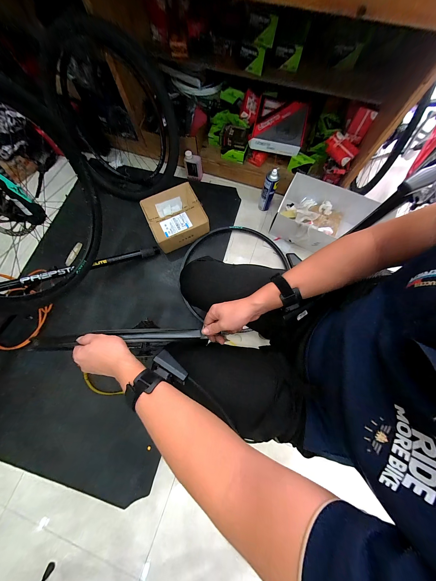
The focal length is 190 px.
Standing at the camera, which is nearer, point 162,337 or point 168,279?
point 162,337

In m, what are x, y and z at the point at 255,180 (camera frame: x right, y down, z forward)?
(0.216, -0.636, 1.107)

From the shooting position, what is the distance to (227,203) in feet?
3.722

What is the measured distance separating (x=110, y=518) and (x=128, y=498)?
0.086 m

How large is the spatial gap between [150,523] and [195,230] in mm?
1264

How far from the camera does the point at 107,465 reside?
84.0 cm

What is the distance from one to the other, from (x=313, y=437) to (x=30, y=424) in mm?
1194

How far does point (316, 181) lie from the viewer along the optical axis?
0.979m

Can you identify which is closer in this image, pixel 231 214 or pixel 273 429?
pixel 273 429

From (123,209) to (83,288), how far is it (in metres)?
0.506

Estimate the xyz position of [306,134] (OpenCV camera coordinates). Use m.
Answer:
(0.501, -0.888, 1.083)

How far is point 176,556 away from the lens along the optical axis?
72.9 centimetres

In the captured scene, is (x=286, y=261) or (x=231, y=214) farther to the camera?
(x=231, y=214)

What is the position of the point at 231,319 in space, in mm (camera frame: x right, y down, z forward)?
(26, 56, 370)

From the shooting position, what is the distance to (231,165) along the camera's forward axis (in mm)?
1070

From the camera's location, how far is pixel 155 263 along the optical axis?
100.4cm

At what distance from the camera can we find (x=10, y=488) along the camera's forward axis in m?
0.798

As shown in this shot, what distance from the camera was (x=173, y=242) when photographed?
97.3cm

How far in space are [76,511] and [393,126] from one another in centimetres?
193.7

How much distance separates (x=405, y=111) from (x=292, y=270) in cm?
82.8

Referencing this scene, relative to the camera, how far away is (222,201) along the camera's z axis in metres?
1.132
